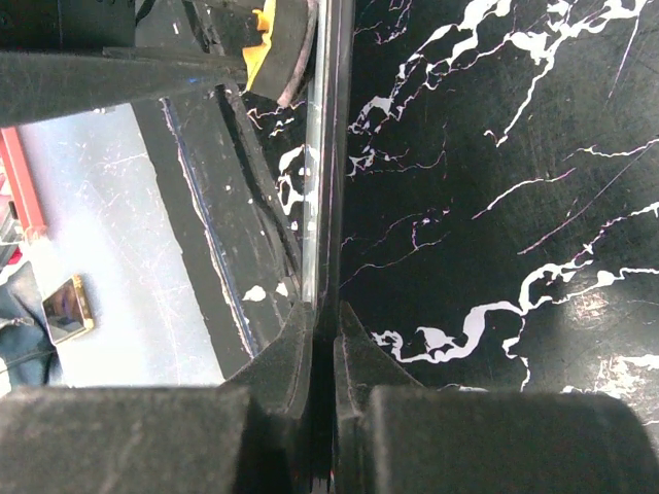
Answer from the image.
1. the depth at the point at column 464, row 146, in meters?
About 0.234 meters.
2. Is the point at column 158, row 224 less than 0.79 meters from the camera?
Yep.
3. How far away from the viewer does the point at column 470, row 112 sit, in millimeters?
About 229 millimeters.
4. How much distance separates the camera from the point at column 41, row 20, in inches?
About 5.8 inches.
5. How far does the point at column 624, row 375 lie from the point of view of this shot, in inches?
About 7.9 inches.
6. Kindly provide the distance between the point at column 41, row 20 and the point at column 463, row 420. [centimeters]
About 17.9 centimeters.
